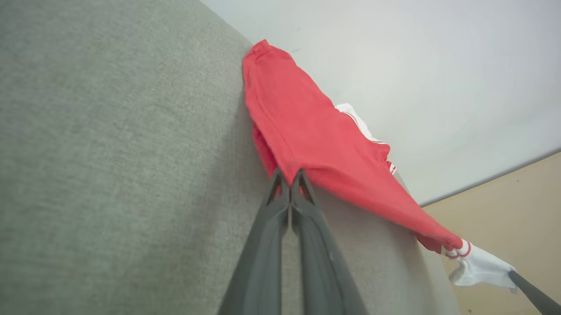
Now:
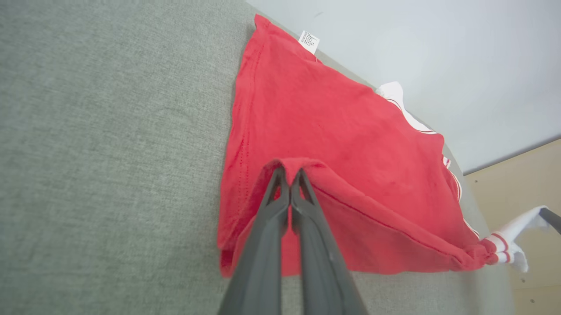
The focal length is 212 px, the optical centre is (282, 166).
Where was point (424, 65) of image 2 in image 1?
[381, 107]
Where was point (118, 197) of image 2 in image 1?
[97, 185]
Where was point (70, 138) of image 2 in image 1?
[51, 117]
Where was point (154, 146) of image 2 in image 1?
[141, 139]
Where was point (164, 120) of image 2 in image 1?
[152, 116]
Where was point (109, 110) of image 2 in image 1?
[98, 97]
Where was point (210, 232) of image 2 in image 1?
[191, 232]
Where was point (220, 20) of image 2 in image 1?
[212, 38]
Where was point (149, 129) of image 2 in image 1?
[137, 122]
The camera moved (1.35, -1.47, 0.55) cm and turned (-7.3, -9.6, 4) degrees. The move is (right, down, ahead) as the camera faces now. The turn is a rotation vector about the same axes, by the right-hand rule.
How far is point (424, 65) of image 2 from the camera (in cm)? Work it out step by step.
In image 1: (381, 107)
Lens distortion: small
Corrected for the turn = (381, 107) rotated by (7.3, 9.6, -4) degrees = (429, 59)
Shift in y = 59 − 65 = -6 px, too small to triangulate
Depth ≈ 59.3 cm
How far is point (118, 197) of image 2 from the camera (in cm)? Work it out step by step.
In image 1: (97, 185)
Lens distortion: too large to triangulate
Depth ≈ 10.5 cm
